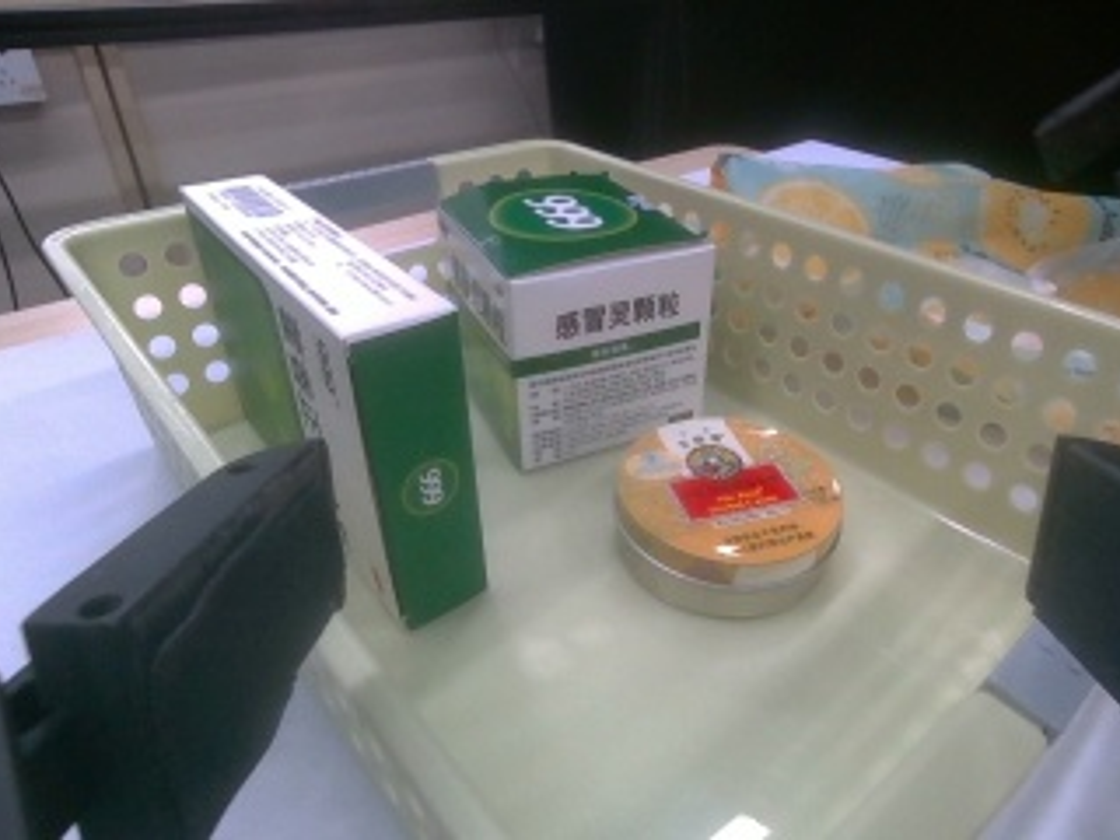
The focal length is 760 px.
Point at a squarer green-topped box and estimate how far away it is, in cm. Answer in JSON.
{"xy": [579, 281], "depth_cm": 24.4}
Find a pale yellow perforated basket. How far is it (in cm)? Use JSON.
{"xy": [579, 712], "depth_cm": 19.6}
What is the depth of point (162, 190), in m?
1.324
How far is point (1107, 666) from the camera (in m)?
0.081
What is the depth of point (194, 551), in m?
0.068
